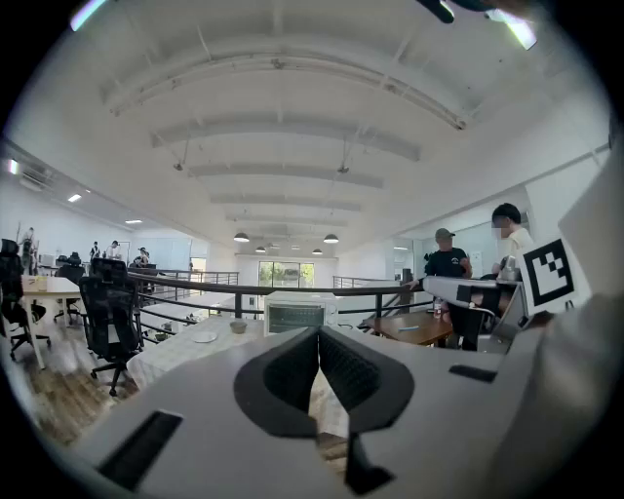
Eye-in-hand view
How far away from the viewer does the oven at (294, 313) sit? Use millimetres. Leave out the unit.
798
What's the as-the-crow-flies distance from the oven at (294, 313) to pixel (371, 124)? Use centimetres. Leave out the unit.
296.2
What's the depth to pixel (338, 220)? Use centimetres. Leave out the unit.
600.0
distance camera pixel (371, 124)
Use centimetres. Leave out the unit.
193.2
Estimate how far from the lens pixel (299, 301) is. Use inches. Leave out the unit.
30.4
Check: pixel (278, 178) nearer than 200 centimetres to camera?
No.
